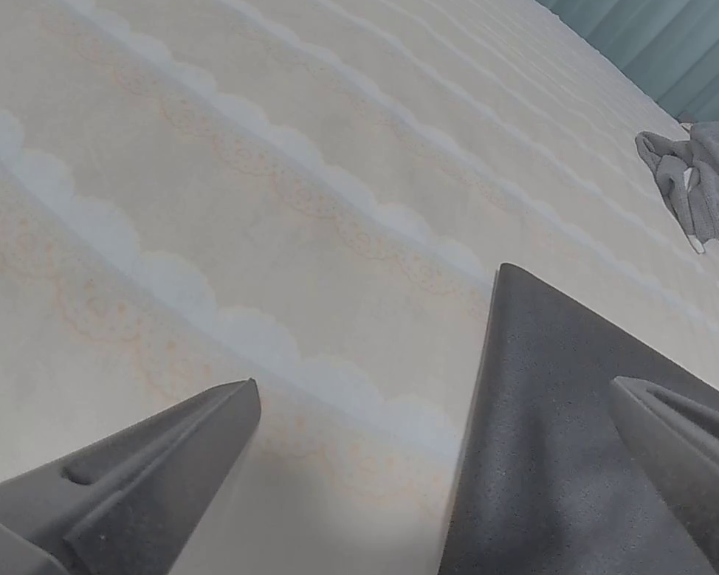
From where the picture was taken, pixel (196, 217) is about 125 mm away.
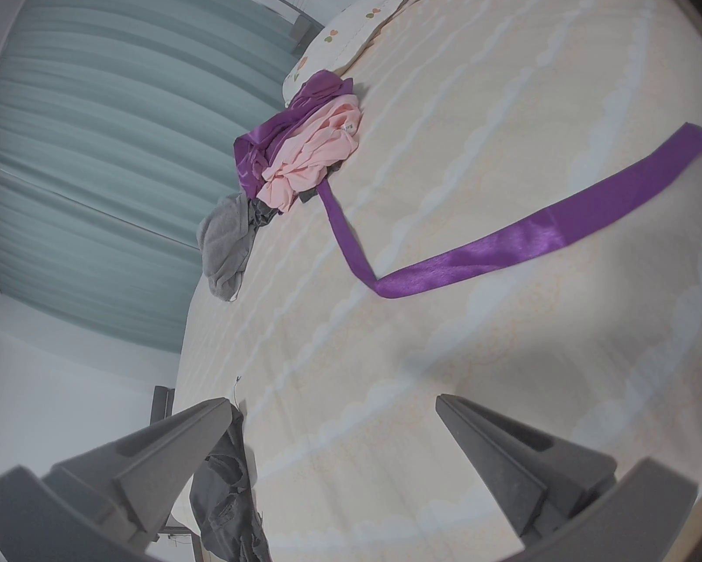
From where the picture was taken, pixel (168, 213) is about 1299 mm away.
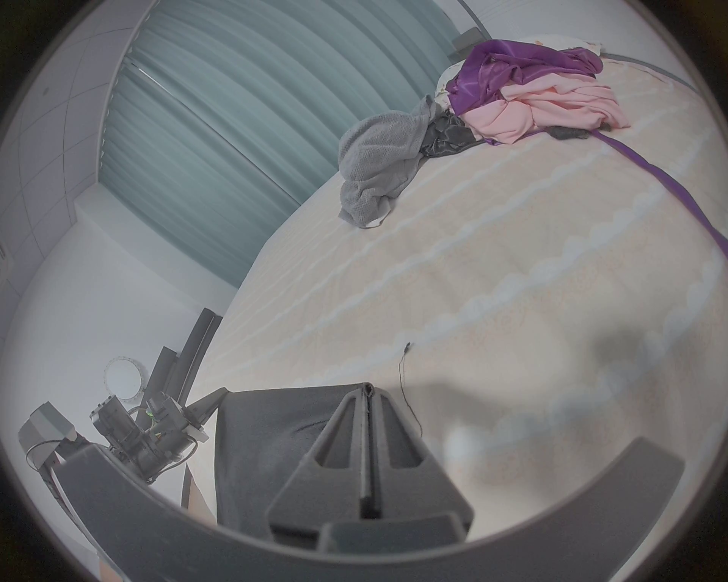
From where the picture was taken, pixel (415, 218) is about 229 mm away.
